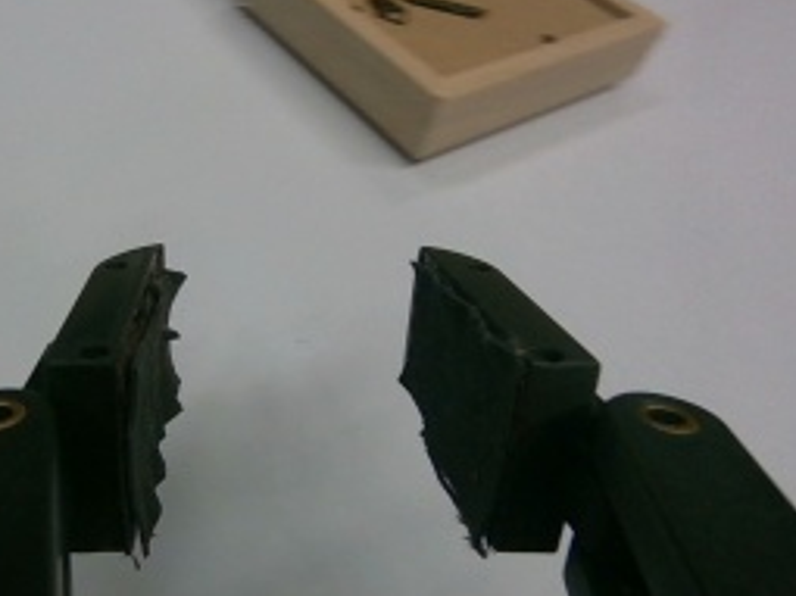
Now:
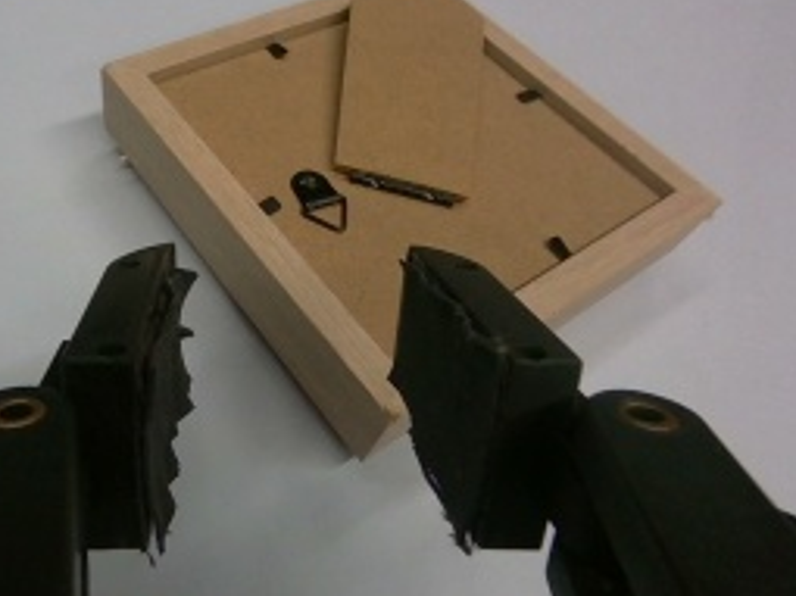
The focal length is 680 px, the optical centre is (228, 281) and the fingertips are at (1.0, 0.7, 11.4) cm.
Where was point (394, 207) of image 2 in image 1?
[437, 16]
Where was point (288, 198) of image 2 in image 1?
[368, 7]
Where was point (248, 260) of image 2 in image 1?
[343, 35]
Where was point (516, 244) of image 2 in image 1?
[520, 37]
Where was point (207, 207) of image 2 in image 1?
[314, 9]
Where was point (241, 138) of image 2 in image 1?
out of view
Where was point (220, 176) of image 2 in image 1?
out of view
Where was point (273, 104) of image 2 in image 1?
out of view
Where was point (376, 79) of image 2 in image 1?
out of view
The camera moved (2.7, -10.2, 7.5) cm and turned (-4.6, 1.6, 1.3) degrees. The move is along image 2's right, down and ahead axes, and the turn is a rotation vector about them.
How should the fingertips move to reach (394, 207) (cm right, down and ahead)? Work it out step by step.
In image 1: (437, 16)
Lens distortion: small
Corrected for the turn = (437, 16) rotated by (4.6, -1.6, -1.3) degrees = (417, -51)
Shift in y = -51 - 207 = -258 px
Pixels from centre = -51 - 281 = -332 px
Depth = (focal length * move down - pixels from centre * move ahead) / shift = (680 * (-10.2) - (-332) * 7.5) / (-258) = (-6936 - (-2490)) / (-258) = -4446 / (-258) = 17.2 cm
Right of the camera = (x - centre x) * depth / focal length = (394 - 228) * 17.2 / 680 = 4.2 cm
Down from the camera = (y - centre y) * depth / focal length = (207 - 281) * 17.2 / 680 = -1.9 cm
From the fingertips = (right, down, depth) - fingertips = (4.2, -1.9, 17.2) - (1.0, 0.7, 11.4) = (3.2, -2.6, 5.8) cm
Would the fingertips close on that exact spot? no
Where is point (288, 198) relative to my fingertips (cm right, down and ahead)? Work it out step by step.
In image 1: (368, 7)
Lens distortion: small
Corrected for the turn = (368, 7) rotated by (4.6, -1.6, -1.3) degrees = (346, -60)
Shift in y = -60 - 198 = -258 px
Pixels from centre = -60 - 281 = -341 px
Depth = (focal length * move down - pixels from centre * move ahead) / shift = (680 * (-10.2) - (-341) * 7.5) / (-258) = (-6936 - (-2557.5)) / (-258) = -4378.5 / (-258) = 17.0 cm
Right of the camera = (x - centre x) * depth / focal length = (288 - 228) * 17.0 / 680 = 1.5 cm
Down from the camera = (y - centre y) * depth / focal length = (198 - 281) * 17.0 / 680 = -2.1 cm
From the fingertips = (right, down, depth) - fingertips = (1.5, -2.1, 17.0) - (1.0, 0.7, 11.4) = (0.5, -2.8, 5.6) cm
Would the fingertips close on that exact spot? no
